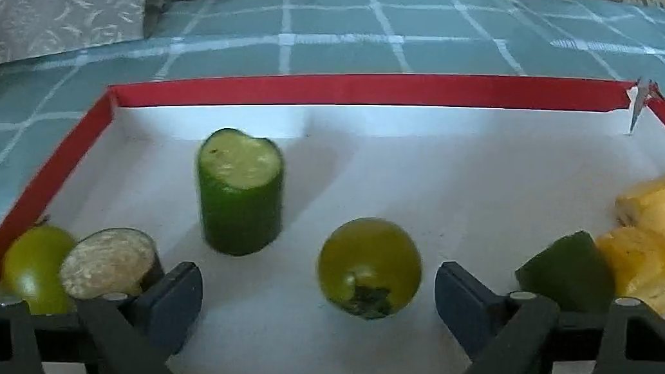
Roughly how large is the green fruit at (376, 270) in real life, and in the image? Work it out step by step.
True span ≈ 3.4 cm
Opposite edges: (324, 244), (417, 291)
Span in pixels = √((417 − 324)² + (291 − 244)²) = 104 px
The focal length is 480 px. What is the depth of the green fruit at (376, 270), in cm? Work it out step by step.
Distance = focal length × true span / span in pixels = 480 × 3.4 / 104 = 15.7 cm
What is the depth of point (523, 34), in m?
0.416
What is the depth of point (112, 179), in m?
0.229
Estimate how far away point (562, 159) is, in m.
0.237
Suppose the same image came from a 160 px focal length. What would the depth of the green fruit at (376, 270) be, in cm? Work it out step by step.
Distance = focal length × true span / span in pixels = 160 × 3.4 / 104 = 5.2 cm
